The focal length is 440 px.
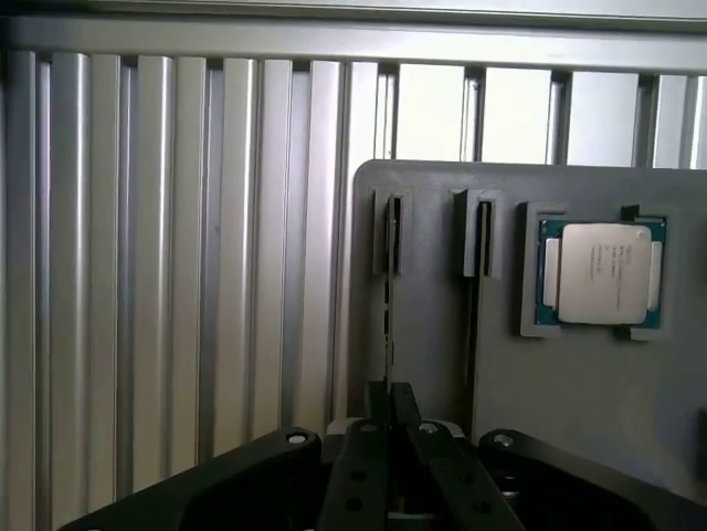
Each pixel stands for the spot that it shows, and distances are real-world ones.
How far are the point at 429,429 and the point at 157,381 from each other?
149 millimetres

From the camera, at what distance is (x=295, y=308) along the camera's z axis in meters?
0.206

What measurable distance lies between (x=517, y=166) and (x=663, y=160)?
0.070 m

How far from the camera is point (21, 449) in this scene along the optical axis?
8.24 inches

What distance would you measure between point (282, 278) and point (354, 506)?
136 millimetres

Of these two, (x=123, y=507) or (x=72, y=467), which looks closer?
(x=123, y=507)

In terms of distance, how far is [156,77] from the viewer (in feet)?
0.658

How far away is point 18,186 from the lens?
0.204m

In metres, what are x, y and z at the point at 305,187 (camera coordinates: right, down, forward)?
(-0.022, -0.039, 0.203)

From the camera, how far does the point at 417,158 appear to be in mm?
199

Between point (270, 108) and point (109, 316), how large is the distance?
124 millimetres

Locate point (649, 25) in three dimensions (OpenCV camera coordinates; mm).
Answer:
(136, -112, 197)

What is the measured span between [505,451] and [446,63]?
0.558 ft

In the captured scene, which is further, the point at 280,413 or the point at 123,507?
the point at 280,413

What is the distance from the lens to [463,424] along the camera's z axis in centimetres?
19.6

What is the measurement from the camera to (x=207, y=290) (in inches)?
8.13

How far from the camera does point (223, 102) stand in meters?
0.203

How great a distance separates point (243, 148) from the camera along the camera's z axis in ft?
0.663

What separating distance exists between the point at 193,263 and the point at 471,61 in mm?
159

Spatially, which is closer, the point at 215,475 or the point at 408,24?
the point at 215,475

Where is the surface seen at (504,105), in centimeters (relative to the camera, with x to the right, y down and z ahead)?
(7.0, -7.6, 19.8)
